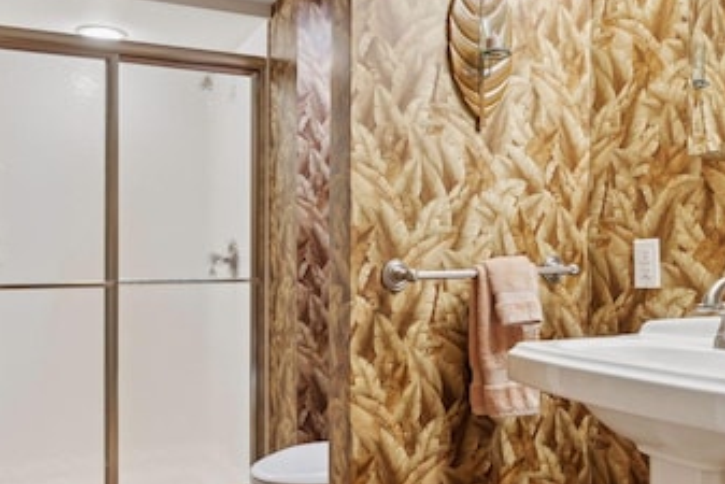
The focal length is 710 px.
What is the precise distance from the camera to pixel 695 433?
119cm

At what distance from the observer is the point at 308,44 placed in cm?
282

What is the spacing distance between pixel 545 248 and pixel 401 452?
2.31 feet

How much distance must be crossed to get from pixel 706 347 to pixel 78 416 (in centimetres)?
230

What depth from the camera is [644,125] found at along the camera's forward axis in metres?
1.93

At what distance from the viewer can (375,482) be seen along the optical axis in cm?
177

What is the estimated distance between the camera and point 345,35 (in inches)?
70.4

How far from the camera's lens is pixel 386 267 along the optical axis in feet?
5.84

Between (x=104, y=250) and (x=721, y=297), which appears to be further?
(x=104, y=250)

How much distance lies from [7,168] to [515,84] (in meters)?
1.91

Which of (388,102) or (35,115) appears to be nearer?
(388,102)

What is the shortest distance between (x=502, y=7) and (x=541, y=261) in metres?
0.70

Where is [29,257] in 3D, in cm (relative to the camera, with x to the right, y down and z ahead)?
(-130, 6, 271)

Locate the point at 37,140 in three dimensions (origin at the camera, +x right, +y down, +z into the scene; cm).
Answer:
(-126, -39, 272)

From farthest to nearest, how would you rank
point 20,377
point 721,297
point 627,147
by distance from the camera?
point 20,377, point 627,147, point 721,297

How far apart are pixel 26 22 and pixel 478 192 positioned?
81.8 inches

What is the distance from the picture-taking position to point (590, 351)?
154 centimetres

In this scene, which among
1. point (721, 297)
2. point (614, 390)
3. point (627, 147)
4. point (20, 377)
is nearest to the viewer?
point (614, 390)

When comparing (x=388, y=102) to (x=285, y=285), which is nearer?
(x=388, y=102)

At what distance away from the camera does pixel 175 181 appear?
117 inches

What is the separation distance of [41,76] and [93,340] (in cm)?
106

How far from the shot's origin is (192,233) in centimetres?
300

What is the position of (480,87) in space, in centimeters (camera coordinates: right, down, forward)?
(31, -41, 190)
